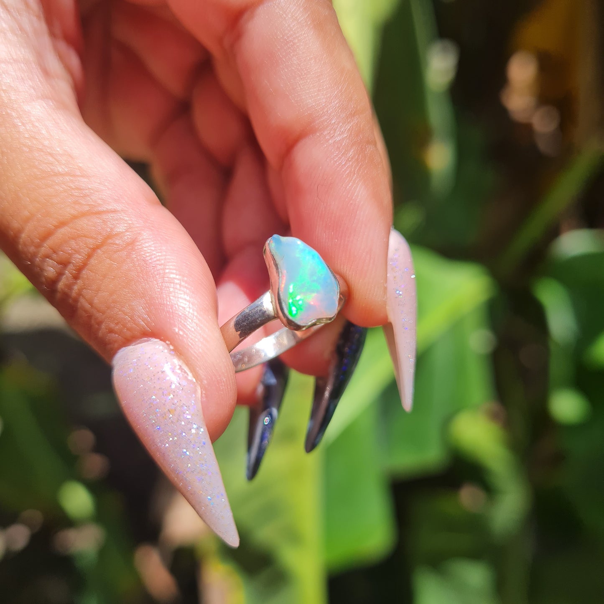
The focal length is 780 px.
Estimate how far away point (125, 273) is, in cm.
9.9
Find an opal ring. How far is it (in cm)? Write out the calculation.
Location: (286, 302)
Edge pixels: (235, 370), (319, 255)
Size in pixels = √((319 - 235)² + (370 - 255)²) = 142 px
Real size ≈ 1.9 cm
Depth = focal length · real size / size in pixels = 780 · 1.9 / 142 = 10.4 cm
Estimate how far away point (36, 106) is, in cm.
10.1
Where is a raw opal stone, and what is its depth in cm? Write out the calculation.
Location: (303, 281)
Edge pixels: (278, 235), (321, 318)
Size in pixels = √((321 - 278)² + (318 - 235)²) = 93 px
Real size ≈ 1.2 cm
Depth = focal length · real size / size in pixels = 780 · 1.2 / 93 = 10.1 cm
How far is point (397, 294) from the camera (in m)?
0.12
